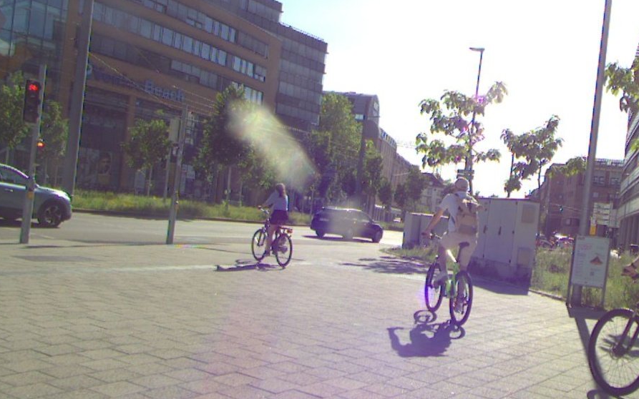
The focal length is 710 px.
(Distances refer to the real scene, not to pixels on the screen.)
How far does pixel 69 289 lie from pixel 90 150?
71.9 m

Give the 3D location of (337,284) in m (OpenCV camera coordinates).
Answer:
(0.35, 1.44, 12.45)

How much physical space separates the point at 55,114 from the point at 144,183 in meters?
22.1

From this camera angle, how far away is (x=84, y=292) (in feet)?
29.9

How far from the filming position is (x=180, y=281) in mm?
11055

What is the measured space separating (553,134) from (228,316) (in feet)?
84.2

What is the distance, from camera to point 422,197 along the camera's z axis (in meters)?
68.7

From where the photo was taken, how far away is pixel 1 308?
306 inches

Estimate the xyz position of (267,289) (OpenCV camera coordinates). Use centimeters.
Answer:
(-75, 132, 1086)

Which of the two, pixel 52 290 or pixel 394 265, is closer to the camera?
pixel 52 290

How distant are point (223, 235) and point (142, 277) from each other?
1531cm

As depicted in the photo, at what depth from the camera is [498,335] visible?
8.38 metres

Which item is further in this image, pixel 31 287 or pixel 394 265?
pixel 394 265

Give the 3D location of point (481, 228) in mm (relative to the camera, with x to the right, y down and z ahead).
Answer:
(2036, 349, 8676)

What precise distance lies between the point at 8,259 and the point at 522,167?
2325cm

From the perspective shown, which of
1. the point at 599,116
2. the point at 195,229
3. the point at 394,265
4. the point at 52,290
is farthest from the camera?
the point at 195,229

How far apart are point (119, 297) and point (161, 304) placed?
0.66m

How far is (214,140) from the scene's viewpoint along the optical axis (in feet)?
123

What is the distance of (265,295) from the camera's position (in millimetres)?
10248

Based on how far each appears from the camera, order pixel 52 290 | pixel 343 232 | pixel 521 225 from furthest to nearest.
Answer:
pixel 343 232, pixel 521 225, pixel 52 290

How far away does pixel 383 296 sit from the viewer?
11375 mm

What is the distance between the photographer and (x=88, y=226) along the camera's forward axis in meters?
22.9

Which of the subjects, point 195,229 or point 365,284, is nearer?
point 365,284
